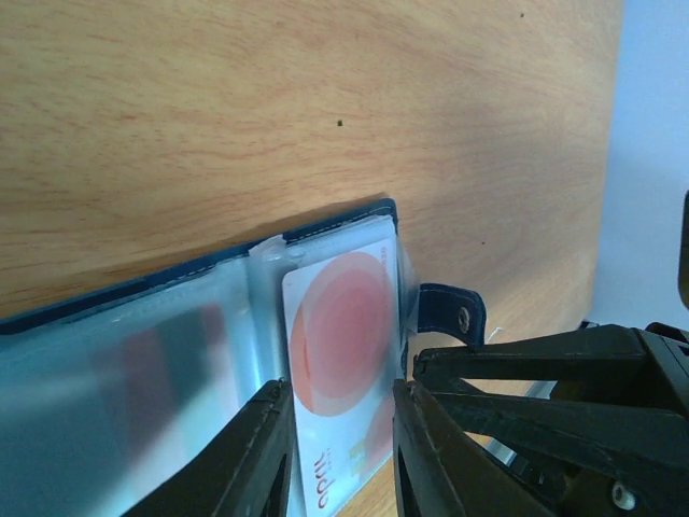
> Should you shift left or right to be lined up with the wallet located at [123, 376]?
left
